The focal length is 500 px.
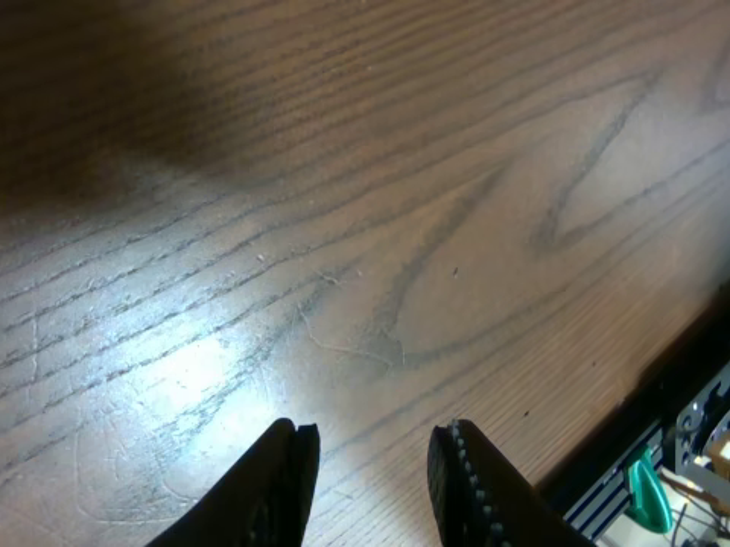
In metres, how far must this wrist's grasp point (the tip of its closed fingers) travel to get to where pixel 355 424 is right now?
0.11

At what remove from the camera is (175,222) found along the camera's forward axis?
0.457 ft

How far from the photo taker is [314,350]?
0.18 metres

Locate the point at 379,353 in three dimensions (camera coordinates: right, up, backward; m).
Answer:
(0.006, -0.032, -0.195)

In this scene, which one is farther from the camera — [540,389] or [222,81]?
[540,389]

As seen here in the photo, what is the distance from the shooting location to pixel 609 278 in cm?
26.9

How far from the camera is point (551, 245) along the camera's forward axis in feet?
0.77

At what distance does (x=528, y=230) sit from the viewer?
0.22 m

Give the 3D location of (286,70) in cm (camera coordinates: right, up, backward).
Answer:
(-2.3, 5.9, -14.3)

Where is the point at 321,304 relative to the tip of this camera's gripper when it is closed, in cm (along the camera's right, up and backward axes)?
(-1.6, 2.3, -7.9)

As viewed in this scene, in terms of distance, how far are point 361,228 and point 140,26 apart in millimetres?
87

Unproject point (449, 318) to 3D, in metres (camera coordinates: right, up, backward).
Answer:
(0.036, -0.019, -0.210)

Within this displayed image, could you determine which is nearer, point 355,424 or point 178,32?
point 178,32

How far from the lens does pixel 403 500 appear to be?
0.756 ft

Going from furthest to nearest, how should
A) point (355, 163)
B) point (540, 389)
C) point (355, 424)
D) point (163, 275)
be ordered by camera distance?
point (540, 389) > point (355, 424) > point (355, 163) > point (163, 275)

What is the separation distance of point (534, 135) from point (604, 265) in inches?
3.84

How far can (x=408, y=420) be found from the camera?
0.22 metres

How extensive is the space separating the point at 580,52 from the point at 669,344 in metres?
0.23

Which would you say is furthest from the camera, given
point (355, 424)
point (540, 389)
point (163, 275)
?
point (540, 389)

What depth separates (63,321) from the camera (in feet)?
0.43

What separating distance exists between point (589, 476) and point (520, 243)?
6.72 inches

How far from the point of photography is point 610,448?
0.31 metres

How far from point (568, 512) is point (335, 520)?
15.7cm

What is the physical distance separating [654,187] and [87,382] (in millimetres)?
282

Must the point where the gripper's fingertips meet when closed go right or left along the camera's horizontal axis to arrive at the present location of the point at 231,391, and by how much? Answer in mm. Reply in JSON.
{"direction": "left", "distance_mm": 45}

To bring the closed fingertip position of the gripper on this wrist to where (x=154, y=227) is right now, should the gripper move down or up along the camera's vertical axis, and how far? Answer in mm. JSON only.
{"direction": "up", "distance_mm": 47}

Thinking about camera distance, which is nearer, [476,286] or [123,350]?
[123,350]
